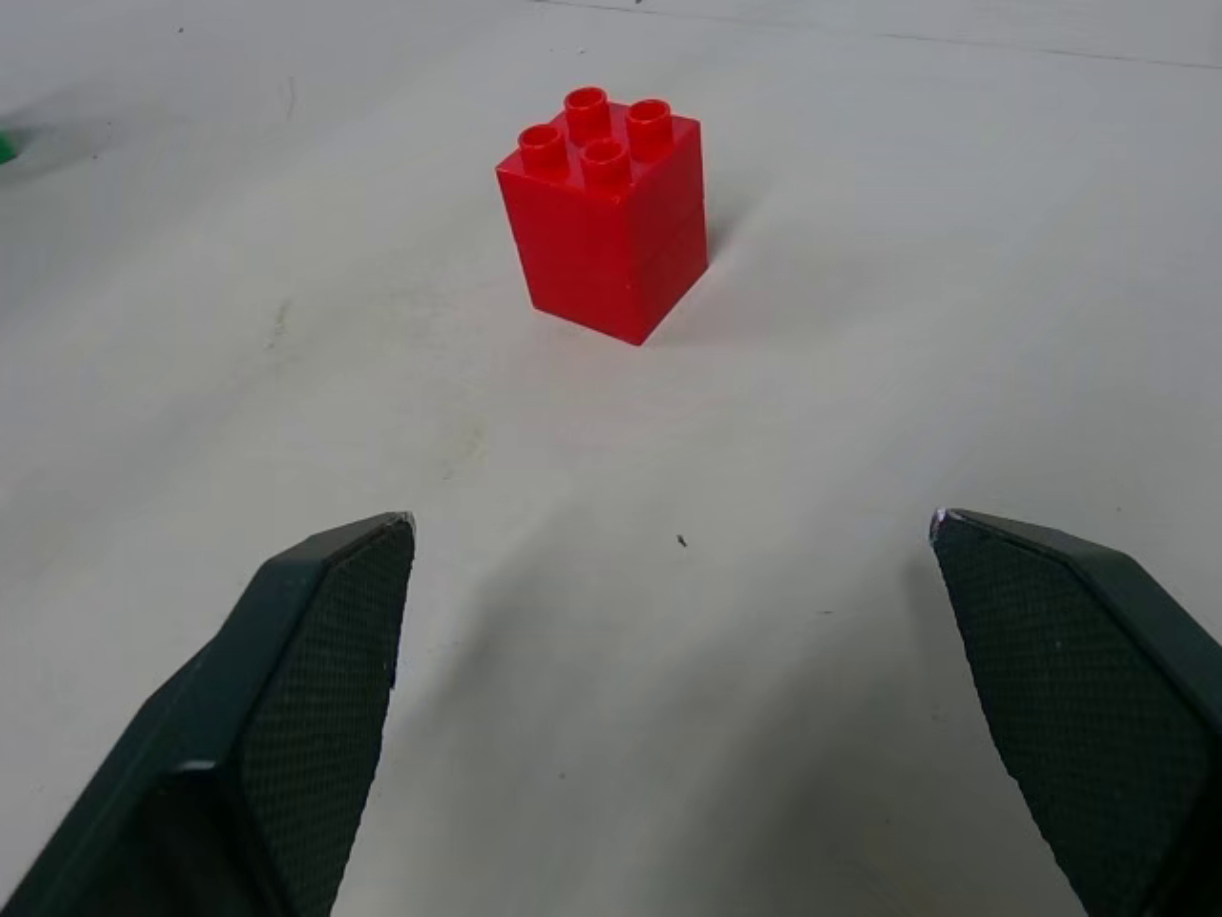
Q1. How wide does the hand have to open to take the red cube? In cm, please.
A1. 4.4 cm

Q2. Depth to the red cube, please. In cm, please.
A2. 14.8 cm

